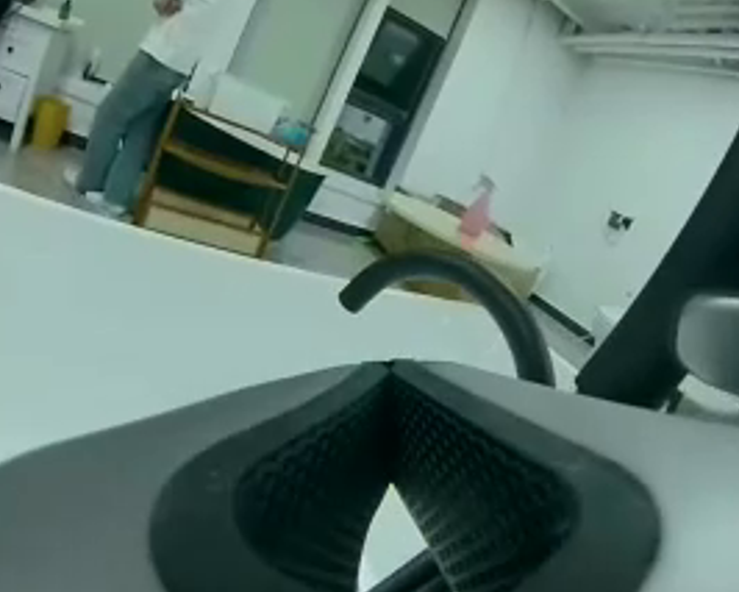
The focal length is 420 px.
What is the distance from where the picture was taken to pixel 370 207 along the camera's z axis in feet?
11.412

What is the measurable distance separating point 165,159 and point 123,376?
1.577 m

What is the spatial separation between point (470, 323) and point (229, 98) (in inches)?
56.57

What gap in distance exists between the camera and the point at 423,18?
113.04 inches

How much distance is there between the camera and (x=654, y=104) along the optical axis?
283.3cm

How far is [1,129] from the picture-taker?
1.896m

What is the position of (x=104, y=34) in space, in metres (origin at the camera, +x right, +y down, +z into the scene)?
(-1.779, -1.575, 2.096)

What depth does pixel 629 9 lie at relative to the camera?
2656 mm

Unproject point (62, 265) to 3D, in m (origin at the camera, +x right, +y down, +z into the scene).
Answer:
(-0.494, -0.021, 0.605)

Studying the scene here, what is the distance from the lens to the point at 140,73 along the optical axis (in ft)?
5.036

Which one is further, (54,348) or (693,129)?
(693,129)

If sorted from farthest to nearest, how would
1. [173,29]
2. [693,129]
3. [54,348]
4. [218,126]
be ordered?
1. [693,129]
2. [218,126]
3. [173,29]
4. [54,348]

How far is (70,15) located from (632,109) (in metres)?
4.413

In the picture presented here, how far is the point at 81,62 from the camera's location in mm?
2132

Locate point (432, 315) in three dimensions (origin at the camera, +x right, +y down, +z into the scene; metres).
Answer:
(0.150, 0.050, 1.034)

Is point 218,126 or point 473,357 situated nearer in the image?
point 473,357

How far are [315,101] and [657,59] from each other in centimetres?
298.1

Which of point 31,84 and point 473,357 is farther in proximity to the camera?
point 31,84

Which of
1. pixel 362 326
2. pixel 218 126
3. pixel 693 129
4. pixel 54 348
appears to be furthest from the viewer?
pixel 693 129

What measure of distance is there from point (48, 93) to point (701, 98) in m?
4.643

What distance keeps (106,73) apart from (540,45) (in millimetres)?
3622

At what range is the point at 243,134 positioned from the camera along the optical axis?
2.100m

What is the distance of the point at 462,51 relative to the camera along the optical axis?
296.2 cm
